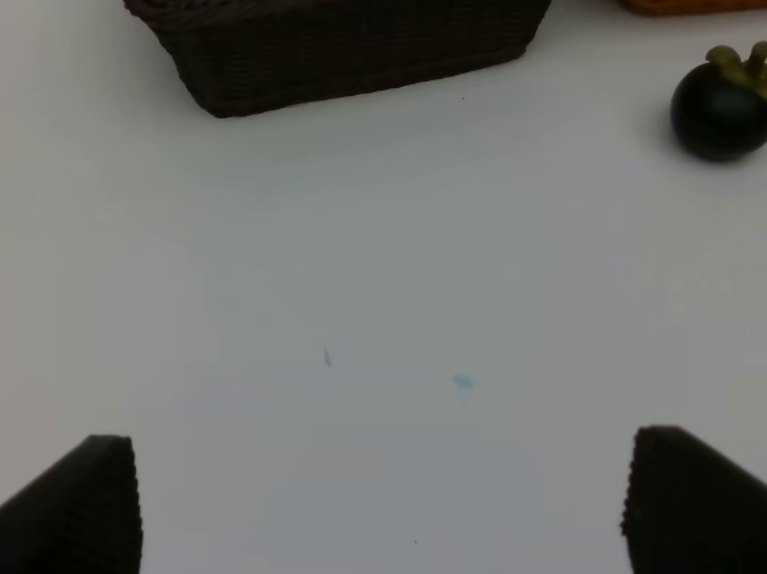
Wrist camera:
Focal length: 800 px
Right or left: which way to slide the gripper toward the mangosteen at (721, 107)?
right
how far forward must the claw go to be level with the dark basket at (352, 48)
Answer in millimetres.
403 millimetres
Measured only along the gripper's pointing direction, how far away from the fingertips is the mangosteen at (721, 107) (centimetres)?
36.3 centimetres
